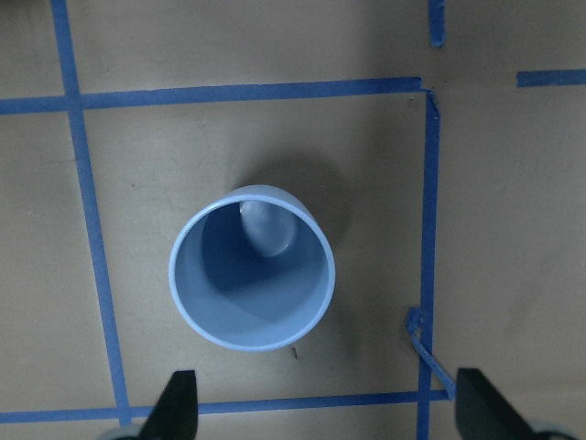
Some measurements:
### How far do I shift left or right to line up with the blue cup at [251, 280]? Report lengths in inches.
left 1.6 in

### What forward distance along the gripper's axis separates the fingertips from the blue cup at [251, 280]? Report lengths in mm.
~120 mm

